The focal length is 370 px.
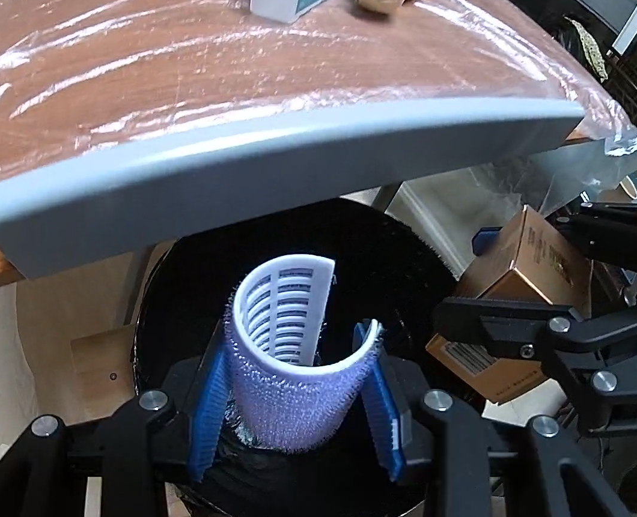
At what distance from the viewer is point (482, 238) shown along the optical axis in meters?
0.166

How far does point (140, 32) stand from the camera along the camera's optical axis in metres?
0.140

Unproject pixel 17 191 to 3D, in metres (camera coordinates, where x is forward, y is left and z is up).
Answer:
(0.070, 0.076, 0.016)

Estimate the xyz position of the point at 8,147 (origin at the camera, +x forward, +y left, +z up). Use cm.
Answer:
(9.4, 11.2, 4.0)

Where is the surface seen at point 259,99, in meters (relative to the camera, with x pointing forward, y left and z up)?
(0.130, 0.022, 0.061)

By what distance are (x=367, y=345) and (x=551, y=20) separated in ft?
6.751

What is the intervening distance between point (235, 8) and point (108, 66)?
84mm

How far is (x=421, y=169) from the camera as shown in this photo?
14.5cm

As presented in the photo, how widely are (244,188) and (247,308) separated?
0.117 feet

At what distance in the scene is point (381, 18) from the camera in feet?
0.646

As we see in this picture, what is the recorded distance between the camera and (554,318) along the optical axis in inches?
3.87

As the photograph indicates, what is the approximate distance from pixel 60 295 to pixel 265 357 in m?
0.980

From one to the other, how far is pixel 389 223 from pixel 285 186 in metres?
0.161

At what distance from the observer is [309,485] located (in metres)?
0.191

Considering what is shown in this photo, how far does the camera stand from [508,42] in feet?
0.795

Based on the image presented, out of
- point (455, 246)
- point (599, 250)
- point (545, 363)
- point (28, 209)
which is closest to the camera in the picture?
point (28, 209)

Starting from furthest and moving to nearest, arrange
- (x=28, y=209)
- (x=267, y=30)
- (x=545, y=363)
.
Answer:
1. (x=267, y=30)
2. (x=545, y=363)
3. (x=28, y=209)

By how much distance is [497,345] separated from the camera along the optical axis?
0.108 m

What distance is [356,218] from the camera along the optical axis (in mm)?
265

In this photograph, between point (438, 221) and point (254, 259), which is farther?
point (438, 221)

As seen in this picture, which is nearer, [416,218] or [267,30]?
[267,30]

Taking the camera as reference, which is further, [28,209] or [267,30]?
[267,30]

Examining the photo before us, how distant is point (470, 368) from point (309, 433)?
76 millimetres
